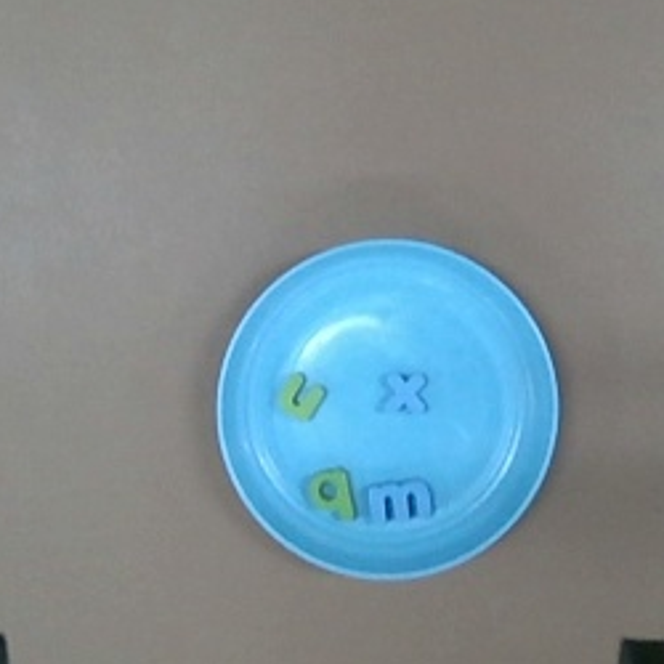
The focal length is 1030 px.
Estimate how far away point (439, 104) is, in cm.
62.5
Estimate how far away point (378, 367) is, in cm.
62.3
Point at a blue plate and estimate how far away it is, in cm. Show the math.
Location: (389, 383)
Opposite edges: (219, 409), (556, 409)
Span in pixels = 556 - 219 = 337 px
Actual span ≈ 19.8 cm
Distance from the camera = focal length · actual span / span in pixels = 1030 · 19.8 / 337 = 60.5 cm
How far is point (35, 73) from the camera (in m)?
0.616
